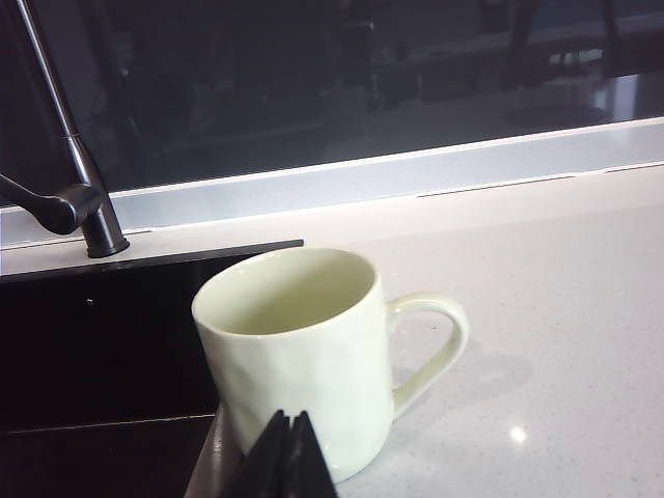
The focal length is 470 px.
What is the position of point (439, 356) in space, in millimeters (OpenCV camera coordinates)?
(51, 55, 237)

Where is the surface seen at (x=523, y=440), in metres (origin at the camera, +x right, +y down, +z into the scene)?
(0.092, 0.096, 0.236)

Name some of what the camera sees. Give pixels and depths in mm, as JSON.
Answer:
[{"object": "mug", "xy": [302, 353], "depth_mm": 187}]

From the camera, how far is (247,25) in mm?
552

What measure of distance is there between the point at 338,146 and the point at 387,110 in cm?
7.5

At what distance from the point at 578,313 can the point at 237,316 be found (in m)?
0.233

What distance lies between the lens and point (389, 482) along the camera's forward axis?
224 millimetres

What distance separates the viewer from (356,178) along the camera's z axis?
60.0cm

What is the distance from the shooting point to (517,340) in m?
0.308

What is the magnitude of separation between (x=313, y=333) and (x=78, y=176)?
0.475 meters

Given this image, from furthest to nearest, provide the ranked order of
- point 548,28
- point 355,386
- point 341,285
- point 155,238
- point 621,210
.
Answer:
point 155,238
point 548,28
point 621,210
point 341,285
point 355,386

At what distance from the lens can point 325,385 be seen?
0.645 feet

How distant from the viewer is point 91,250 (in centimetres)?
58.1

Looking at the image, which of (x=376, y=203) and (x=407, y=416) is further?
(x=376, y=203)

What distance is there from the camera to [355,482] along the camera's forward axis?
0.263 ft

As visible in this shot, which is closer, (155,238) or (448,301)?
(448,301)

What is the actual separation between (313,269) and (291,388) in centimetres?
7.9

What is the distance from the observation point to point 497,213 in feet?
1.691
